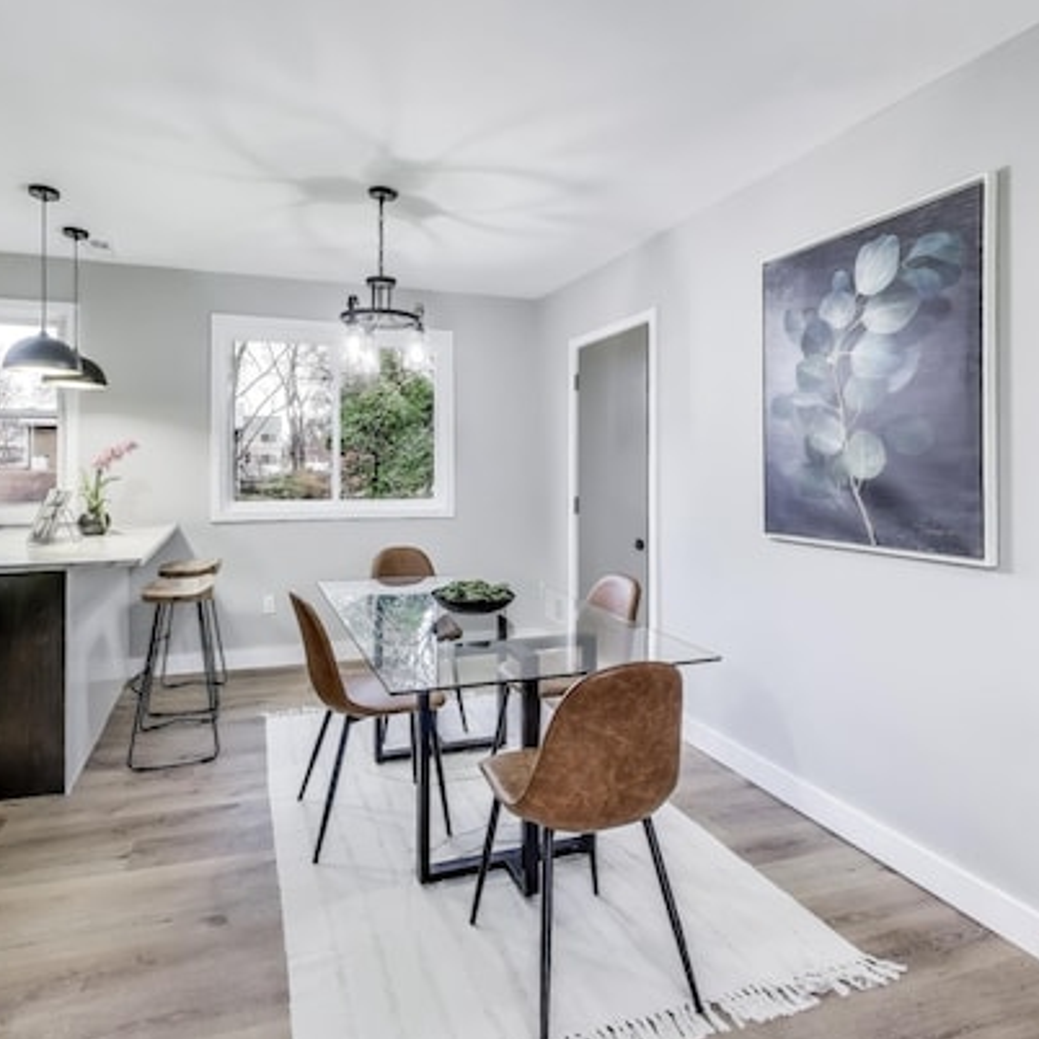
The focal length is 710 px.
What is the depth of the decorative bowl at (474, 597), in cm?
277.9
